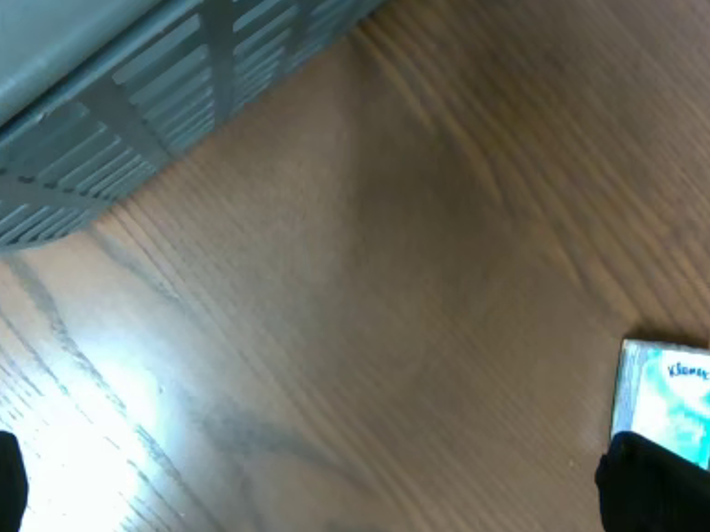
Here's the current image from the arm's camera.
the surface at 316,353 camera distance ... 35.5 cm
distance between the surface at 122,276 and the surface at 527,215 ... 24.8 cm
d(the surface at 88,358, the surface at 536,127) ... 30.4 cm
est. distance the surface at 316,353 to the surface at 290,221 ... 8.0 cm
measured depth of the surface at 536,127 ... 38.0 cm
